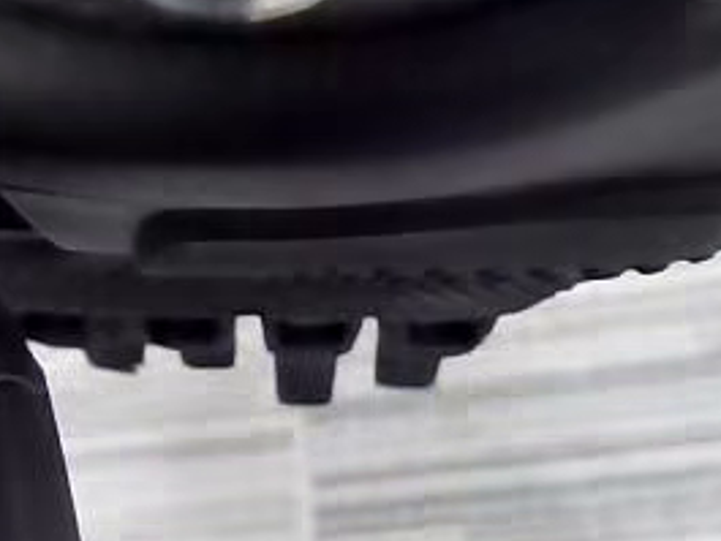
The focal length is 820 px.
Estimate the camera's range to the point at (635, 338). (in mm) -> 649
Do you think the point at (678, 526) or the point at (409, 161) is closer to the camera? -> point at (409, 161)
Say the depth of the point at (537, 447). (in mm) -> 617
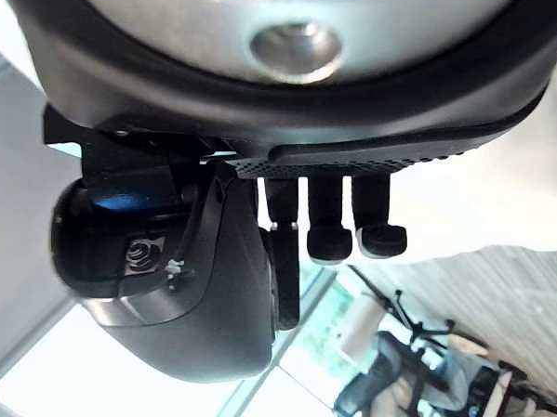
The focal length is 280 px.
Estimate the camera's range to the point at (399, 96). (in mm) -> 46
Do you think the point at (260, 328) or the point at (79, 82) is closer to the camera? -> point at (79, 82)
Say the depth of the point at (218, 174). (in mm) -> 65
